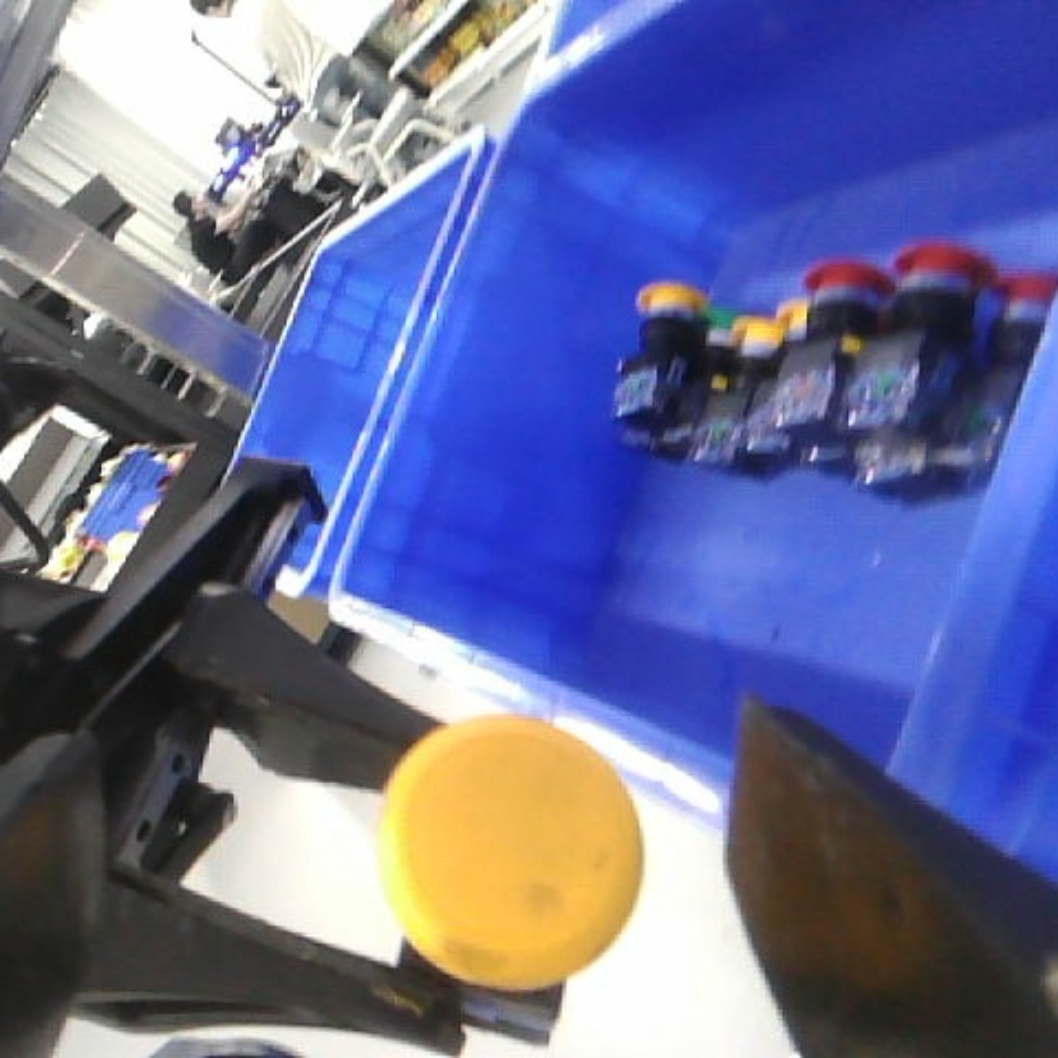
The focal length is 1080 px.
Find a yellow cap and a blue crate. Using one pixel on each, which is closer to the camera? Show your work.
Yellow cap: at (512, 832), depth ≈ 15.7 cm
Blue crate: at (732, 144), depth ≈ 58.3 cm
Depths: 15.7 < 58.3
Answer: yellow cap
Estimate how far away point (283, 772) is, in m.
0.24
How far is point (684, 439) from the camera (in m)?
0.59
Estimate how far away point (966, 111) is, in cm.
48.1
